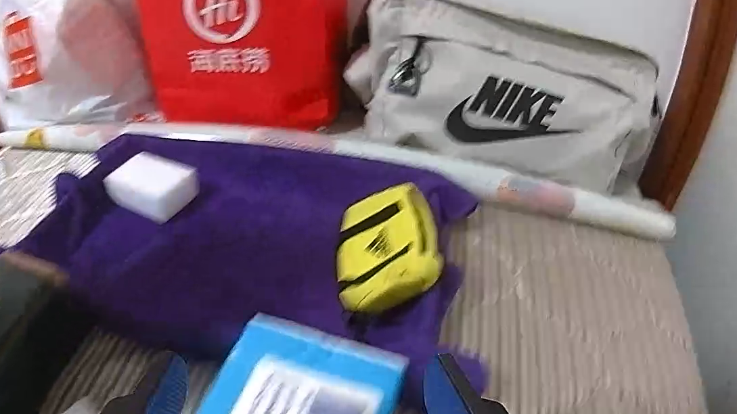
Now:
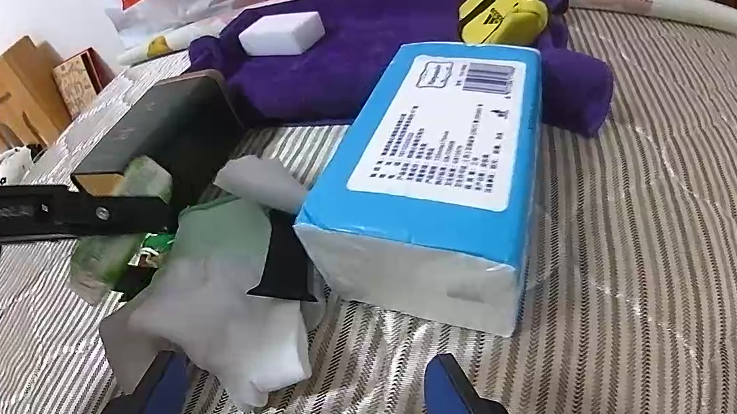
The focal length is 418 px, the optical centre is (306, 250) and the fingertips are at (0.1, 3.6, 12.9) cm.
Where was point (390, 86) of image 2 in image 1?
[222, 405]
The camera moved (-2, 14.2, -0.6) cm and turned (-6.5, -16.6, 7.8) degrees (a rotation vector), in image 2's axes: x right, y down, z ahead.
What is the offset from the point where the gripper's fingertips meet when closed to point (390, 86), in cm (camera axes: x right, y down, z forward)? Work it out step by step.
Match in image 1: (222, 405)
Lens distortion: too large to triangulate
Estimated depth ≈ 20.8 cm
Right of the camera ≈ 4.5 cm
Down from the camera ≈ -8.8 cm
Offset = (right, down, depth) - fingertips = (4.5, -8.8, 20.8) - (0.1, 3.6, 12.9) = (4.4, -12.4, 7.9) cm
Is that point where the fingertips would close? no
